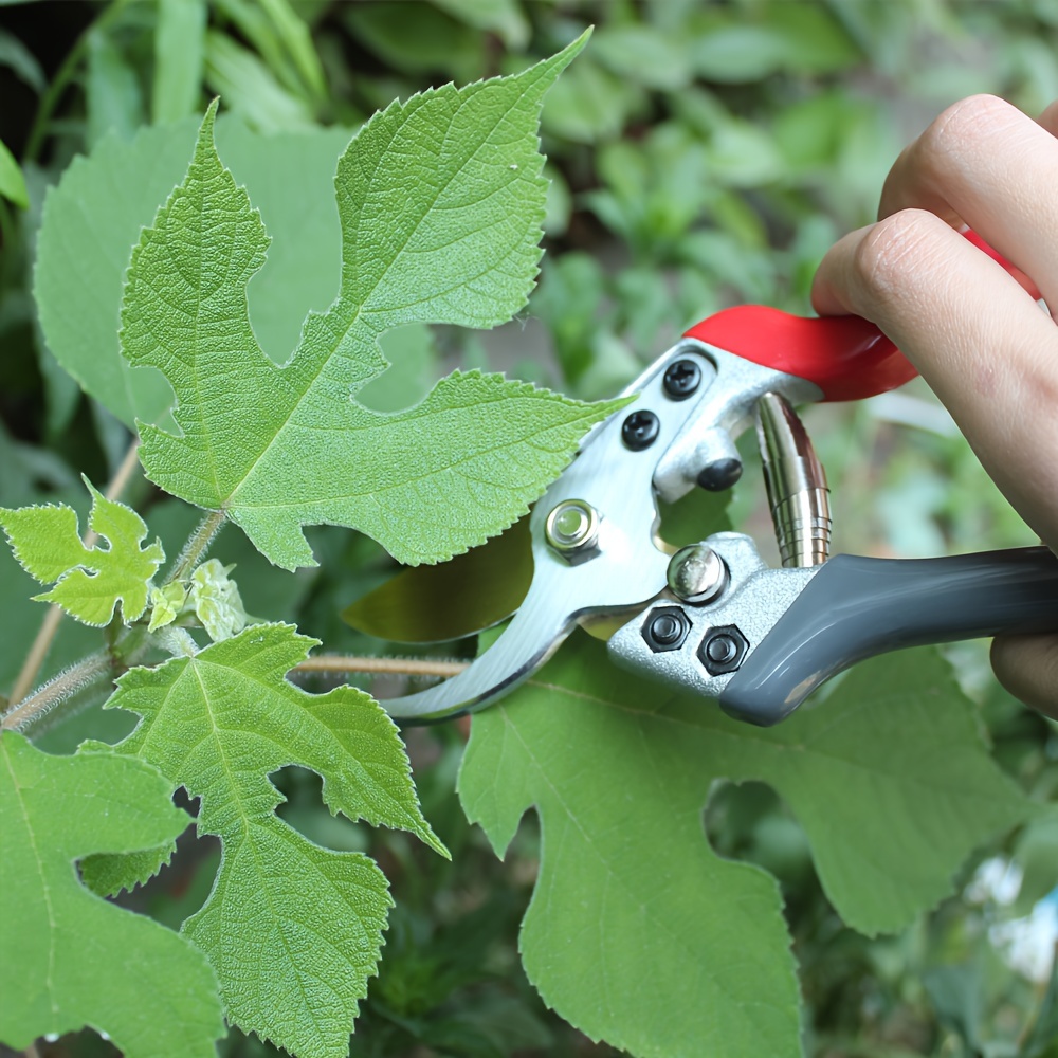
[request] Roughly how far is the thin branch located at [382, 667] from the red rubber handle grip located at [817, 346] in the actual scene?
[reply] about 9.1 cm
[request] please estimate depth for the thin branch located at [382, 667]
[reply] about 26.5 cm
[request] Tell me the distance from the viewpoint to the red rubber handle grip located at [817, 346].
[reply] about 25.6 cm
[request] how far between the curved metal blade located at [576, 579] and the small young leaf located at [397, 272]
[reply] about 6.0 cm
